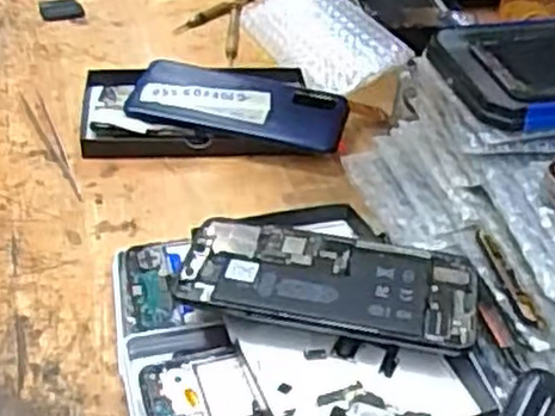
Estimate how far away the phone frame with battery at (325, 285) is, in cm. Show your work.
Endpoints: (181, 262), (477, 314)
True span ≈ 16.3 cm
Span in pixels = √((477 - 181)² + (314 - 262)²) = 301 px
Focal length ≈ 830 px
Depth = focal length × true span / span in pixels = 830 × 16.3 / 301 = 44.9 cm
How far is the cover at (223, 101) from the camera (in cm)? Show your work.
Endpoints: (135, 83), (344, 126)
True span ≈ 16.8 cm
Span in pixels = √((344 - 135)² + (126 - 83)²) = 213 px
Depth = focal length × true span / span in pixels = 830 × 16.8 / 213 = 65.5 cm
